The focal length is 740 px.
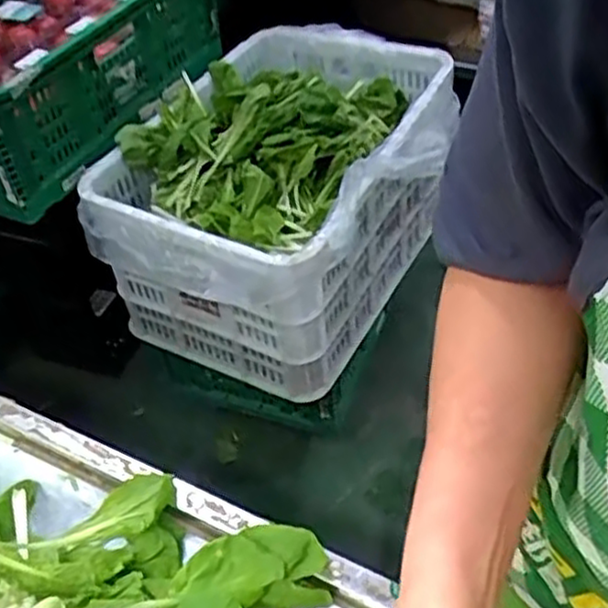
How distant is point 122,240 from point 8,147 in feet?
0.68

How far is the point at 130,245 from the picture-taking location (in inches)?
42.09

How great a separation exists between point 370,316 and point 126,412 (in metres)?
0.63

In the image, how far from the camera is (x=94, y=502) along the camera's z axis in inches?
23.01

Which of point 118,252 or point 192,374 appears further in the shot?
point 192,374

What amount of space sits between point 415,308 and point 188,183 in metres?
0.70

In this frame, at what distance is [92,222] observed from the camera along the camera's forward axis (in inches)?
43.88

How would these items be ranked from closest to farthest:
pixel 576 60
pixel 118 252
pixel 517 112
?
1. pixel 576 60
2. pixel 517 112
3. pixel 118 252

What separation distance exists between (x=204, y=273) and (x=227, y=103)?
29.8cm

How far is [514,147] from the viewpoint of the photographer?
0.31 meters

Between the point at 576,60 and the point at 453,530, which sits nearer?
the point at 576,60

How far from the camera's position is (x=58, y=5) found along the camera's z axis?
1210mm

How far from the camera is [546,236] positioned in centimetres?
35.5

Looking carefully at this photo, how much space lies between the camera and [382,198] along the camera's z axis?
3.993ft

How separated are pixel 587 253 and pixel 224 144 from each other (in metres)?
0.87

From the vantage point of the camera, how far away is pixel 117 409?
162.4 cm

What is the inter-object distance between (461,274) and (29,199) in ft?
2.91

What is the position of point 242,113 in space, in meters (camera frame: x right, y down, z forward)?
(-0.095, -0.294, 1.139)

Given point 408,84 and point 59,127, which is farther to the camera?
point 408,84

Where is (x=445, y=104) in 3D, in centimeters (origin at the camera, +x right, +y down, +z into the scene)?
(24.3, -34.4, 127.5)

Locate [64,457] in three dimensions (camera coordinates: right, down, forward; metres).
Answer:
(-0.196, 0.125, 0.603)

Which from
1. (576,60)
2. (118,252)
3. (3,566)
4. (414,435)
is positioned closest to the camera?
(576,60)

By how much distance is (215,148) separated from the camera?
3.726 ft
